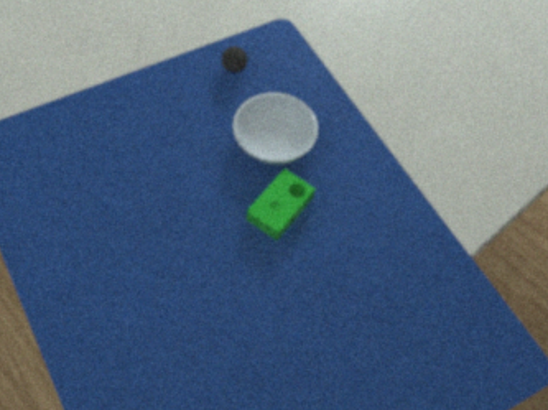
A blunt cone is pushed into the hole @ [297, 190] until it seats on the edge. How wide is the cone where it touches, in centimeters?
approximately 1.7 cm
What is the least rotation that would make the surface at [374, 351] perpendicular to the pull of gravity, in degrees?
approximately 0 degrees
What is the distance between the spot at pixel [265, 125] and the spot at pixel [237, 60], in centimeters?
approximately 8.5 cm
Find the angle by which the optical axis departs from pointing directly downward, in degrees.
approximately 31 degrees
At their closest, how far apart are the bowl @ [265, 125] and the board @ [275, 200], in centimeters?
approximately 0.6 cm
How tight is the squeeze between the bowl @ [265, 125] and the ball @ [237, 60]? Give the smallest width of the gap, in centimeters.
approximately 5.0 cm
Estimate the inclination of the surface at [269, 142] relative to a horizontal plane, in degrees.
approximately 0 degrees
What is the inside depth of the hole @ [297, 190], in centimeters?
approximately 1.3 cm
